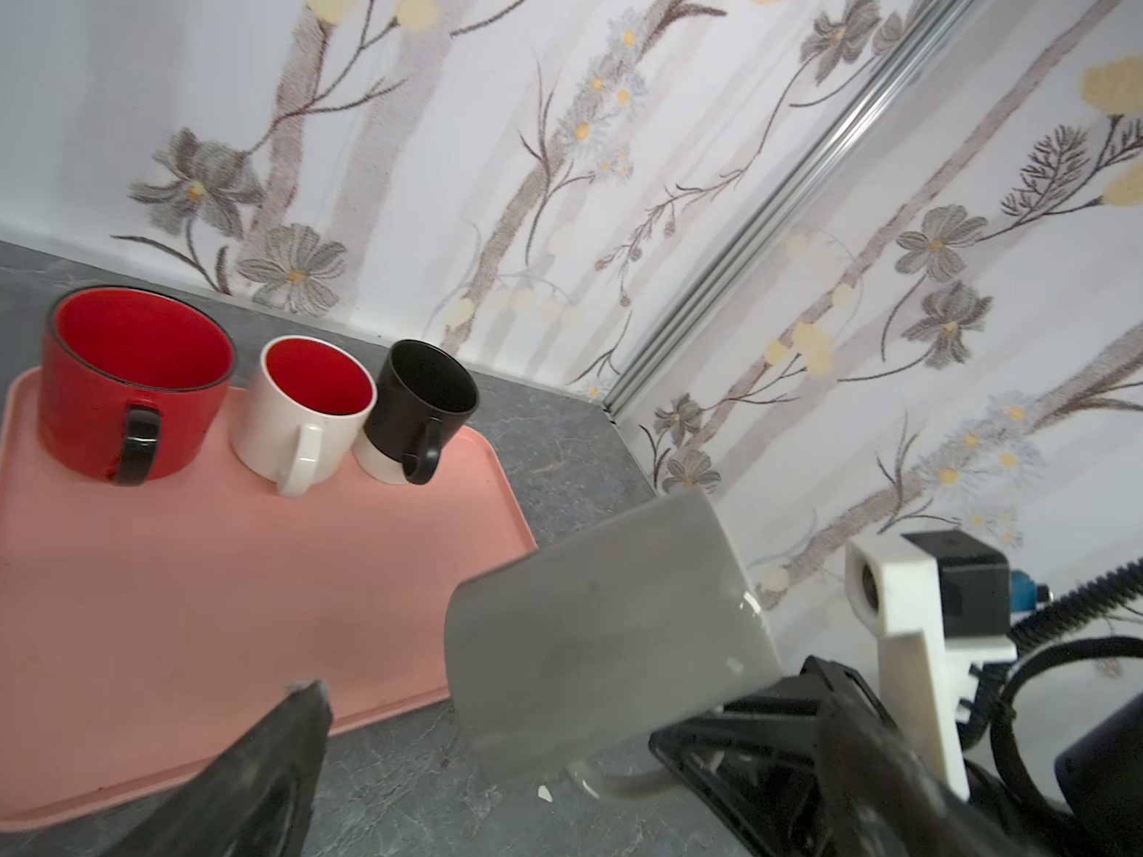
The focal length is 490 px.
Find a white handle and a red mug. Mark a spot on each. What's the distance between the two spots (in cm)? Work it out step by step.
White handle: pixel (297, 480), depth: about 34.1 cm
Red mug: pixel (137, 355), depth: about 32.9 cm
Offset across the image: about 12.9 cm
Depth offset = 34.1 - 32.9 = 1.2 cm
Straight-line distance = sqrt(offset across the image^2 + depth offset^2) = sqrt(12.9^2 + 1.2^2) = 13.0 cm
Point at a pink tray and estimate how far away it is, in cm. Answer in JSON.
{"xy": [185, 592], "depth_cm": 29.6}
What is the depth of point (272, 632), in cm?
31.2
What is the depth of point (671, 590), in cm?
16.8
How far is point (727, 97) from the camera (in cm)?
65.2
